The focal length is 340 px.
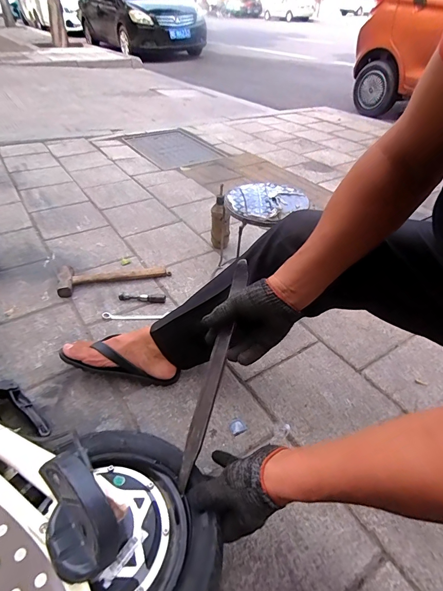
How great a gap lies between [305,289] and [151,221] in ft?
3.19

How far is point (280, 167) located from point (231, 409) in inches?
57.07

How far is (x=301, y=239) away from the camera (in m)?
0.56

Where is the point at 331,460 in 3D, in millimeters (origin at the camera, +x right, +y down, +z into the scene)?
(116, 173, 359)

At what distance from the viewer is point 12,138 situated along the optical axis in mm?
1945

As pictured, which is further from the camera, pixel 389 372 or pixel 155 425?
pixel 389 372

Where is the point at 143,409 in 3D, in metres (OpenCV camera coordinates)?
(-0.166, 0.243, 0.729)

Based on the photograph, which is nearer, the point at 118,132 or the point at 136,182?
the point at 136,182

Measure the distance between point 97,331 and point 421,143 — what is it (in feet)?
2.60

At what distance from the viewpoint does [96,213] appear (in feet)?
4.49

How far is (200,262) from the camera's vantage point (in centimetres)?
114.3

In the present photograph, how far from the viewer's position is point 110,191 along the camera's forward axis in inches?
59.38

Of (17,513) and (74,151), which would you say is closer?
(17,513)

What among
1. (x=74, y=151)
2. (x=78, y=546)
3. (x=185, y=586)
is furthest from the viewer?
(x=74, y=151)

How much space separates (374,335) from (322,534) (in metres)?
0.50

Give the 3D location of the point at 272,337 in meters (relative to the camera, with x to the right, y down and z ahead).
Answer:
(0.082, 0.067, 0.545)

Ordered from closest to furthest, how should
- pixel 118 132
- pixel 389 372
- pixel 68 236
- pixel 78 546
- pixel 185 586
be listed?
pixel 78 546 < pixel 185 586 < pixel 389 372 < pixel 68 236 < pixel 118 132

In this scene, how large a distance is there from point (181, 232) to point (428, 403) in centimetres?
93.4

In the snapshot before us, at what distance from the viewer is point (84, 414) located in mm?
712

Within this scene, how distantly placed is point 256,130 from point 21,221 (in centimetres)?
167.9

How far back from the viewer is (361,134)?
92.89 inches

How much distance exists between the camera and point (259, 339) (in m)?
0.55

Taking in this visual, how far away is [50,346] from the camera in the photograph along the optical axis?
84.3 cm
